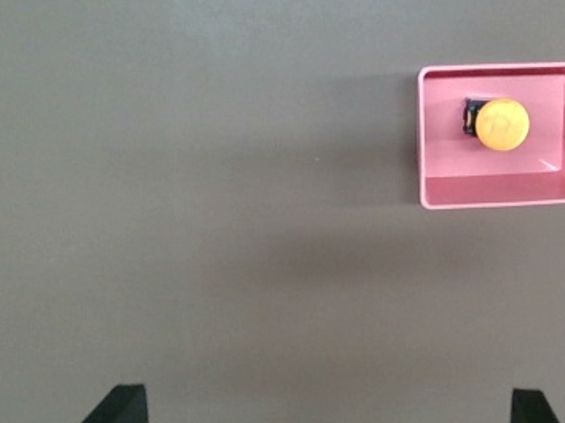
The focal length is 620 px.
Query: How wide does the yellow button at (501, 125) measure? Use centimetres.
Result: 3.9
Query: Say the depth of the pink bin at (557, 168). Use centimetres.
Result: 54.7
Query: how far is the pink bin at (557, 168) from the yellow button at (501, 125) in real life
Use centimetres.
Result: 12.0
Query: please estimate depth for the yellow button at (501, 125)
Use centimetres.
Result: 45.3
